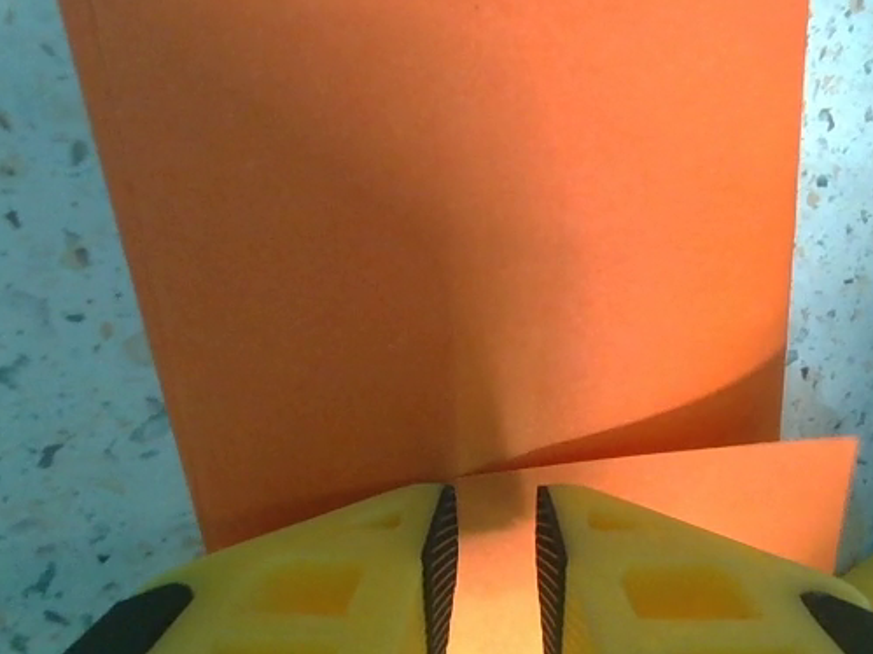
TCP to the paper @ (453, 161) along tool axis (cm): 1.4
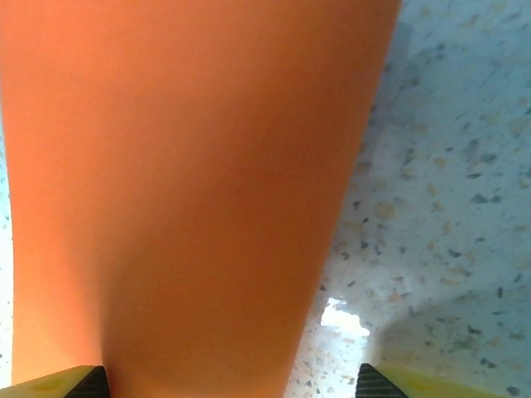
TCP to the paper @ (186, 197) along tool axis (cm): 1.7
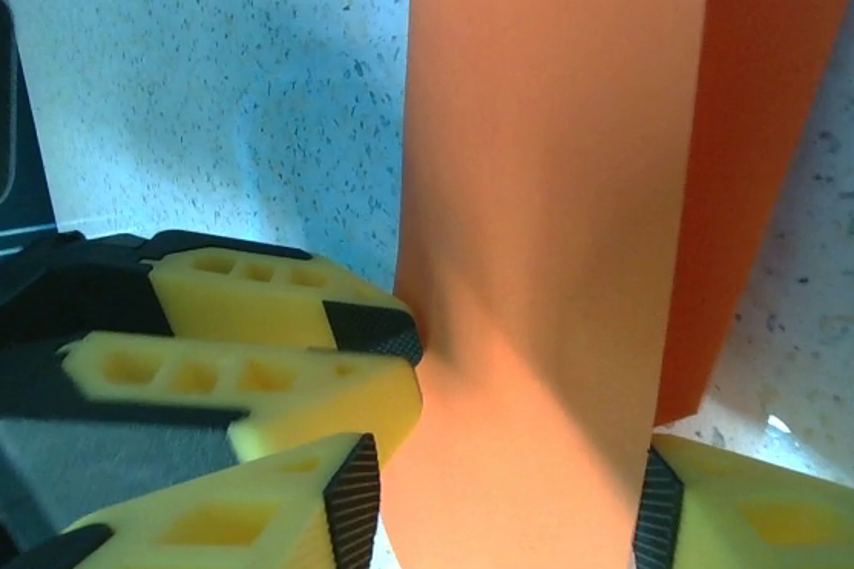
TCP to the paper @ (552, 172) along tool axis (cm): 3.5
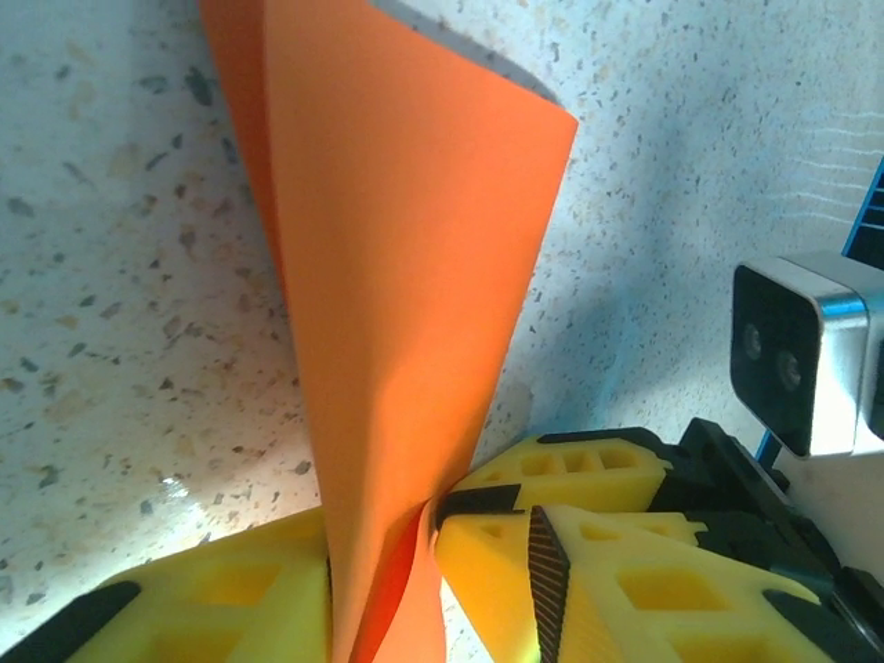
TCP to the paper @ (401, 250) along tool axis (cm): 3.4
